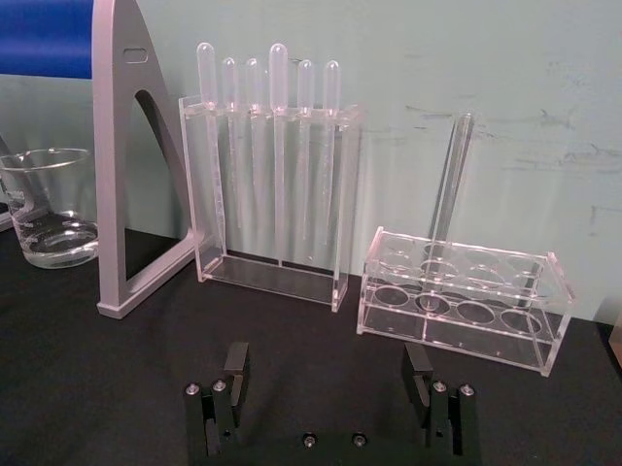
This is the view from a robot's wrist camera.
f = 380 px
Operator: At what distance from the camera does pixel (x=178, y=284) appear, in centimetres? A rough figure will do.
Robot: 40
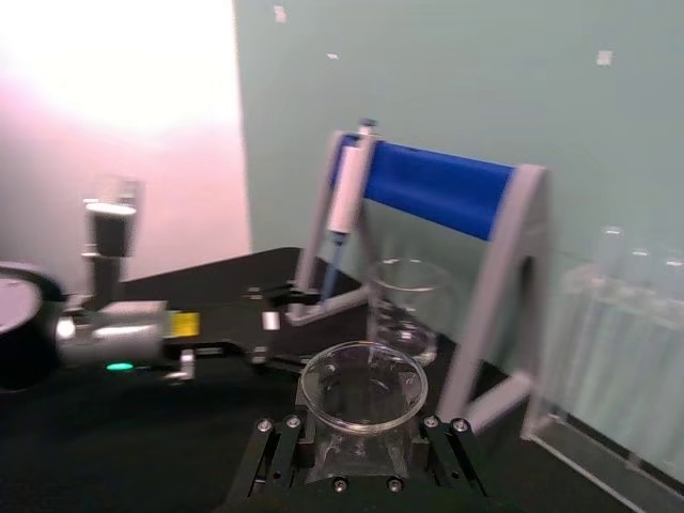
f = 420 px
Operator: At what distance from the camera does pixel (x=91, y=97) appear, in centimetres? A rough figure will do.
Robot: 86
